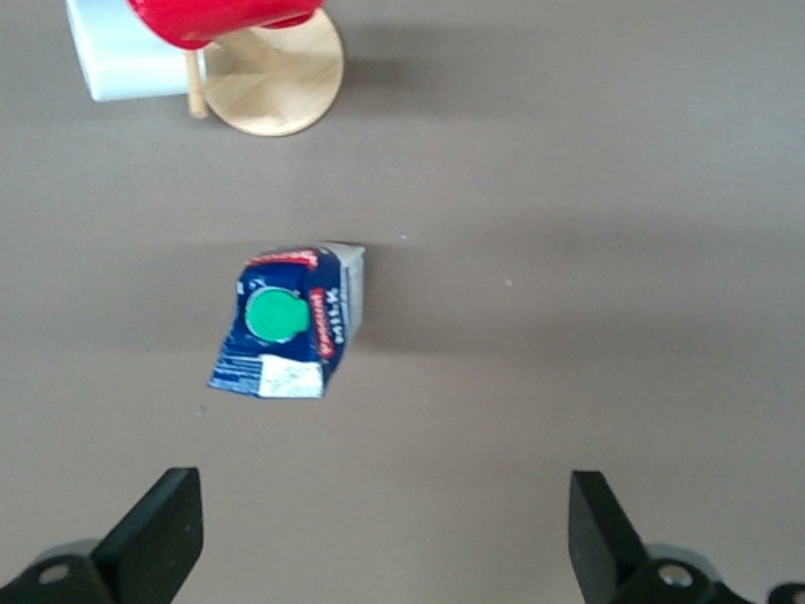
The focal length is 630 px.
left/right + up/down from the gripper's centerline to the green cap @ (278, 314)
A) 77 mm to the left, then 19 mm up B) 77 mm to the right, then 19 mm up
A
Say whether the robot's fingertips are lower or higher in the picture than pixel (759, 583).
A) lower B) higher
B
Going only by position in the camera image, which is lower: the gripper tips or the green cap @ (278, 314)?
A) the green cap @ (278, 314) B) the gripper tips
B
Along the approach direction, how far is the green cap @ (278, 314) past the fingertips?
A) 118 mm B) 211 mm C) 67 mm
B
